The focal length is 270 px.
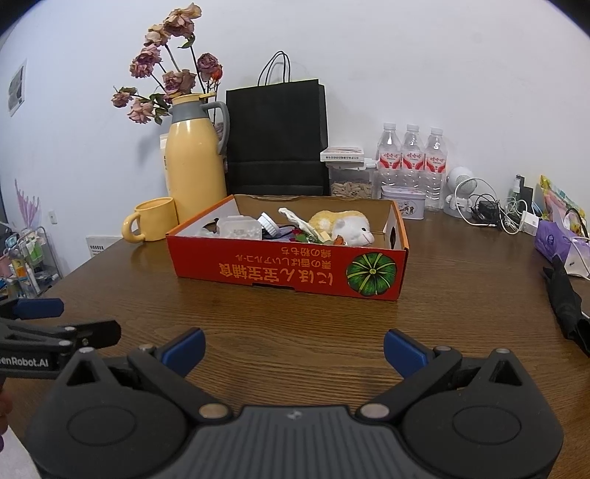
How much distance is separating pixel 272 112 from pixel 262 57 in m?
0.223

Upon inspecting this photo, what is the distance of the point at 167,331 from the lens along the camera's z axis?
29.2cm

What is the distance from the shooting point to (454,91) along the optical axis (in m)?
0.532

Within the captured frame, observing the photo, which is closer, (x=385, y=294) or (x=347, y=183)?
(x=385, y=294)

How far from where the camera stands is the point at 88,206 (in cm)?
104.5

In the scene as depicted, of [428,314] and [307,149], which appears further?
[307,149]

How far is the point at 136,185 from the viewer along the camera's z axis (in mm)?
920

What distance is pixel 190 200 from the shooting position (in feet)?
1.907

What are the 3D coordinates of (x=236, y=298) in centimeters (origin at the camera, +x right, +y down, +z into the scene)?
(-7.6, 4.2, 34.8)

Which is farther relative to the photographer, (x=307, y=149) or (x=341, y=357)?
(x=307, y=149)

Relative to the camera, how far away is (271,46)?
593mm

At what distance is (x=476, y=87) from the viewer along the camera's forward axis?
50.3cm

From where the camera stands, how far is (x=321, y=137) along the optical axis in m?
0.594

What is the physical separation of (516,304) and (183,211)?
26.50 inches

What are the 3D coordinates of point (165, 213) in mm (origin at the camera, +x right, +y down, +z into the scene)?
(-285, -114, 546)

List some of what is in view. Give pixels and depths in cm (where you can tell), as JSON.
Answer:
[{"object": "white round cap", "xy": [269, 223], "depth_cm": 41.5}, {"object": "red box", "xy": [287, 270], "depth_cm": 34.2}, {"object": "clear case", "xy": [239, 228]}, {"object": "tin", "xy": [402, 206]}, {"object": "plush", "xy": [347, 226], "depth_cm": 38.8}]

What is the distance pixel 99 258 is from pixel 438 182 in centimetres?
84.4

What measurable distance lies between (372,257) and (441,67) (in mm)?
636
